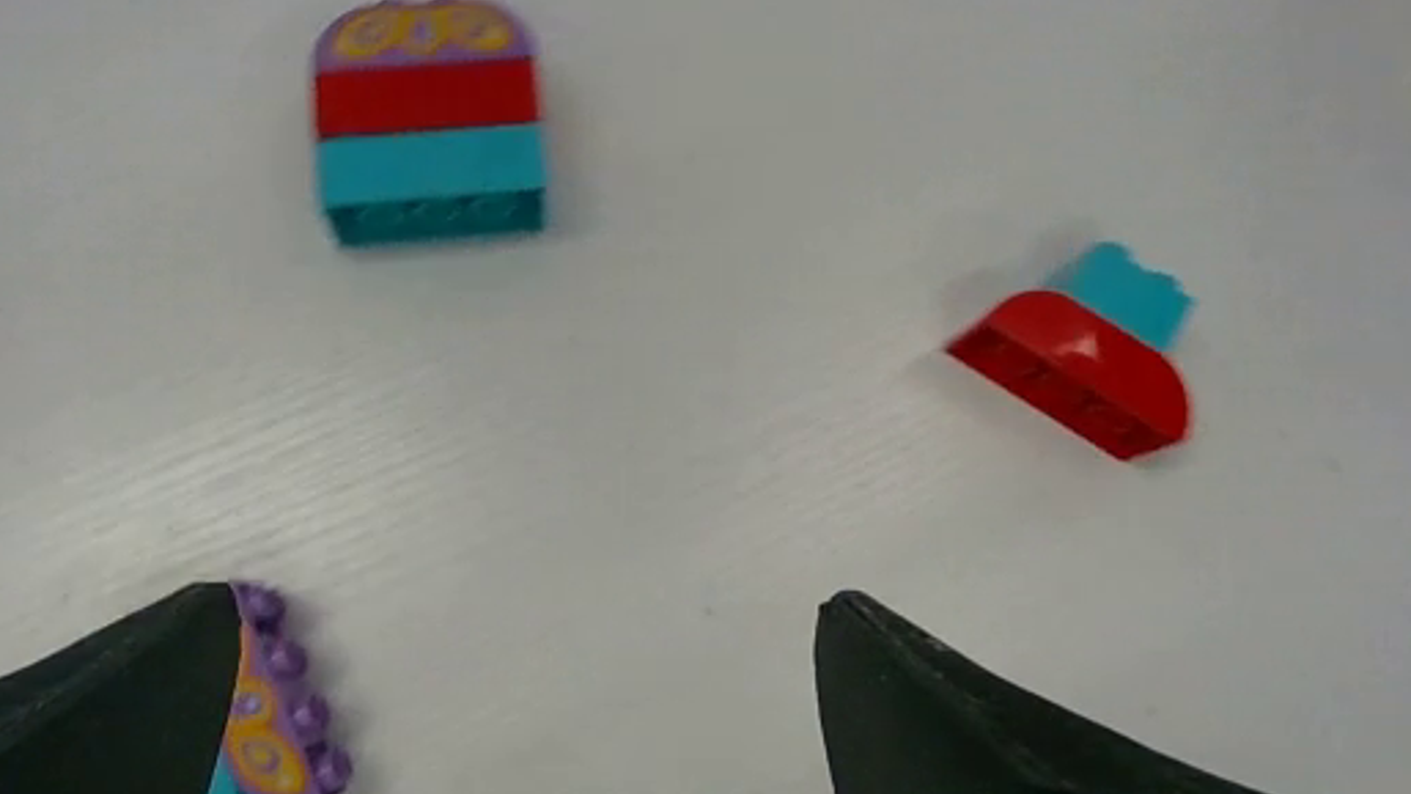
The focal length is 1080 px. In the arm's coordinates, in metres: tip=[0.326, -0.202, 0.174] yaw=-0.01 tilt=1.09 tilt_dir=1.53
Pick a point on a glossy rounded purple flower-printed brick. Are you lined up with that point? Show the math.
Glossy rounded purple flower-printed brick: at (399, 31)
Where the gripper would land if it went straight down: (509, 664)
Error right in the image ≈ -0.034 m
Error up in the image ≈ 0.172 m
Image right, in the arm's axes = (cos(yaw), sin(yaw)) = (cos(-0.01), sin(-0.01)) = (1.000, -0.010)
Image up, in the arm's axes = (-sin(yaw), cos(yaw)) = (0.010, 1.000)
Move = error right × image right + error up × image up = -0.034 × (1.000, -0.010) + 0.172 × (0.010, 1.000) = (-0.032, 0.172) m
New position = tip + move = (0.326, -0.202) + (-0.032, 0.172) = (0.294, -0.030) m
Distance to move = √((-0.032)² + 0.172²) = 0.175 m
Lined up (within 0.02 m)? 0.175 ≥ 0.02, so no
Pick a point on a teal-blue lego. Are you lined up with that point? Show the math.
Teal-blue lego: at (1146, 300)
Where the gripper would land if it went straight down: (509, 664)
Error right in the image ≈ 0.174 m
Error up in the image ≈ 0.097 m
Image right, in the arm's axes = (cos(yaw), sin(yaw)) = (cos(-0.01), sin(-0.01)) = (1.000, -0.010)
Image up, in the arm's axes = (-sin(yaw), cos(yaw)) = (0.010, 1.000)
Move = error right × image right + error up × image up = 0.174 × (1.000, -0.010) + 0.097 × (0.010, 1.000) = (0.175, 0.095) m
New position = tip + move = (0.326, -0.202) + (0.175, 0.095) = (0.501, -0.107) m
Distance to move = √(0.175² + 0.095²) = 0.199 m
Lined up (within 0.02 m)? 0.199 ≥ 0.02, so no
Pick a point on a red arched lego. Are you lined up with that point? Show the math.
Red arched lego: at (1041, 347)
Where the gripper would land if it went straight down: (509, 664)
Error right in the image ≈ 0.143 m
Error up in the image ≈ 0.083 m
Image right, in the arm's axes = (cos(yaw), sin(yaw)) = (cos(-0.01), sin(-0.01)) = (1.000, -0.010)
Image up, in the arm's axes = (-sin(yaw), cos(yaw)) = (0.010, 1.000)
Move = error right × image right + error up × image up = 0.143 × (1.000, -0.010) + 0.083 × (0.010, 1.000) = (0.144, 0.082) m
New position = tip + move = (0.326, -0.202) + (0.144, 0.082) = (0.470, -0.120) m
Distance to move = √(0.144² + 0.082²) = 0.166 m
Lined up (within 0.02 m)? 0.166 ≥ 0.02, so no
